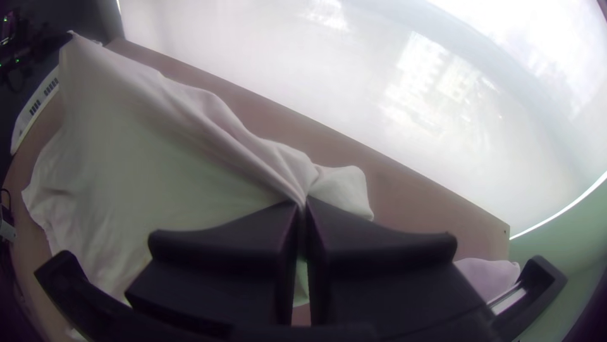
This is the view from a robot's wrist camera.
Input: How far is the surface at (312, 75) from where the picture was taken? Roughly is fine.
Output: 16 inches
Input: For this photo, is the surface at (374, 183) or the surface at (269, 49) closer to the camera?
Output: The surface at (374, 183)
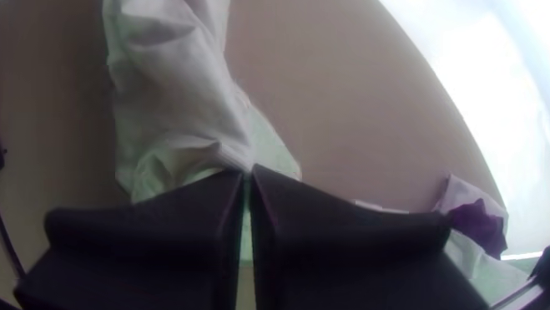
Input: How far is the surface at (294, 63) from where the picture was taken? Roughly is fine.
Output: 16 inches
Input: For this photo, is the surface at (462, 101) or the surface at (341, 83) closer to the camera?
Output: The surface at (341, 83)
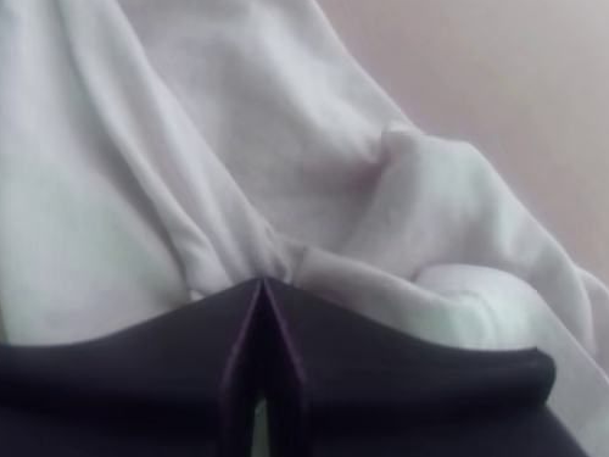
Input: How far is the surface at (461, 265) from where the picture was taken? Roughly is fine.
Output: 4 inches
Input: For this photo, is the surface at (586, 172) or the surface at (140, 217) closer to the camera?
Output: The surface at (140, 217)
